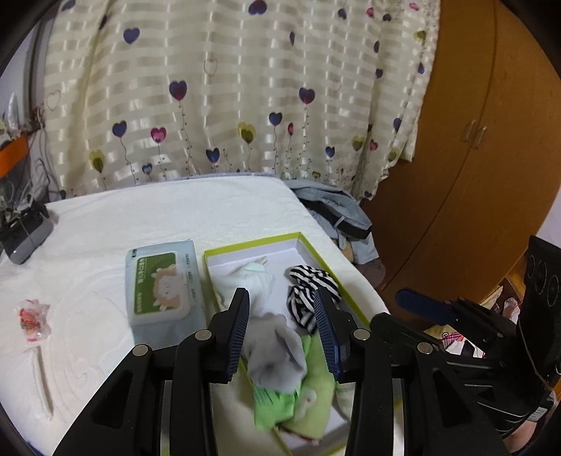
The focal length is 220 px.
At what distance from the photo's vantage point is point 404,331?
0.111 metres

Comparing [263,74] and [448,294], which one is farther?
[448,294]

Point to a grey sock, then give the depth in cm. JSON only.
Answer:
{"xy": [275, 354], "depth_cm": 16.2}

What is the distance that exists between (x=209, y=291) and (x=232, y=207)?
0.211 metres

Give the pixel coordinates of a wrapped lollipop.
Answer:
[33, 321]

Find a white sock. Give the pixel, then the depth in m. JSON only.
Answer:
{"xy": [251, 280], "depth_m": 0.240}

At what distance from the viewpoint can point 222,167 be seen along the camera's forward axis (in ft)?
2.059

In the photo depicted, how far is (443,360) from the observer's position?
2.08 inches

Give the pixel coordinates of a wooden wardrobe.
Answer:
[473,140]

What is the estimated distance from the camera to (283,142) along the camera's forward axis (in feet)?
2.301

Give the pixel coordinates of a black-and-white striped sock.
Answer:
(309, 291)

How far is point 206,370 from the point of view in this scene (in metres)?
0.064

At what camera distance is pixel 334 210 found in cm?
64.9

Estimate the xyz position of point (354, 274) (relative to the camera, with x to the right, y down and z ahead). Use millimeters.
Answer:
(122, 60, 336)

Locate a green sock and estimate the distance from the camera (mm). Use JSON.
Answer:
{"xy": [315, 389], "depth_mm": 151}

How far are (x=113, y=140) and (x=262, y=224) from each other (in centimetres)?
48.4

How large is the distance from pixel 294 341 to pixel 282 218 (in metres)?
0.273

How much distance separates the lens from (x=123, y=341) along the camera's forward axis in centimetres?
18.6

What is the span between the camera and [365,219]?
2.297 feet

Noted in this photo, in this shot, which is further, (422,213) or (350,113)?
(422,213)

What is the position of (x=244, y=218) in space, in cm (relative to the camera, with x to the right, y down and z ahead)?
(-6.5, -3.5, 39.1)

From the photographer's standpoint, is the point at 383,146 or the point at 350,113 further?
the point at 383,146

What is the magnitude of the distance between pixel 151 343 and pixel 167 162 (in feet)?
1.925
